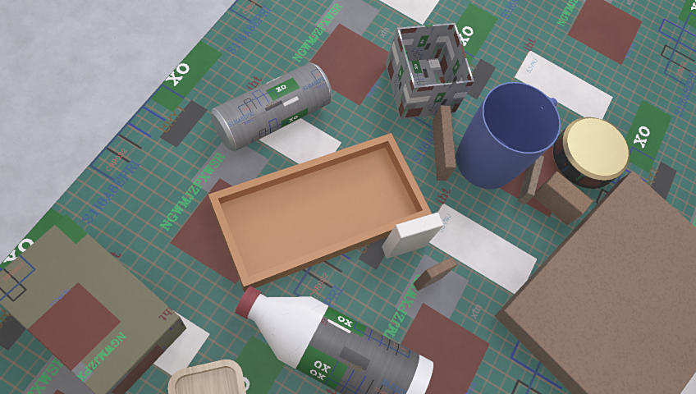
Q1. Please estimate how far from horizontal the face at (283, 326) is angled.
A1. about 34 degrees

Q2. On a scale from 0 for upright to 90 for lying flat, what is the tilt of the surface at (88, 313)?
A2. about 90 degrees

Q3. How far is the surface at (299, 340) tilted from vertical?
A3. about 66 degrees

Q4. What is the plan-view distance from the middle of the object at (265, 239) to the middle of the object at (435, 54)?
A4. about 21.4 centimeters

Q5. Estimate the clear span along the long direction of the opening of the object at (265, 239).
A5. about 20.4 centimeters

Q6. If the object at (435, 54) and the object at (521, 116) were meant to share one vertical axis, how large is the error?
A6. about 12.5 centimeters

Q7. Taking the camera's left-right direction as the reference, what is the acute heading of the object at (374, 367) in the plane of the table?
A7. about 27 degrees

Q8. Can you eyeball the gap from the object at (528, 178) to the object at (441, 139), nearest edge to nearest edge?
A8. about 8.9 centimeters

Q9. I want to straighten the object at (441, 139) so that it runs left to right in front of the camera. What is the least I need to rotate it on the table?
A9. about 89 degrees

